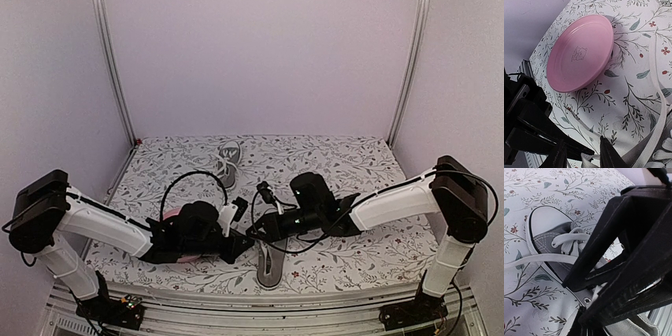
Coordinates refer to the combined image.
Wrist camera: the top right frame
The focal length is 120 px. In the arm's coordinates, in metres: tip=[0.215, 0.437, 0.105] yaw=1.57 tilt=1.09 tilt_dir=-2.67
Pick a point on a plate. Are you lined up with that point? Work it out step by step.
Plate: at (581, 52)
Spot straight below the gripper: (625, 138)
Gap right in the image ≈ -0.073 m
Gap up in the image ≈ 0.188 m
Image right, in the arm's axes = (cos(yaw), sin(yaw)) = (cos(1.57), sin(1.57)) = (0.001, 1.000)
Image up, in the arm's axes = (-sin(yaw), cos(yaw)) = (-1.000, 0.001)
Move = gap right · image right + gap up · image up = -0.073 · (0.001, 1.000) + 0.188 · (-1.000, 0.001) = (-0.188, -0.073) m
Target = tip + move = (0.215, 0.437) + (-0.188, -0.073) = (0.027, 0.364) m
Length of the move = √((-0.188)² + (-0.073)²) = 0.202 m
Lined up (within 0.02 m)? 0.202 ≥ 0.02, so no
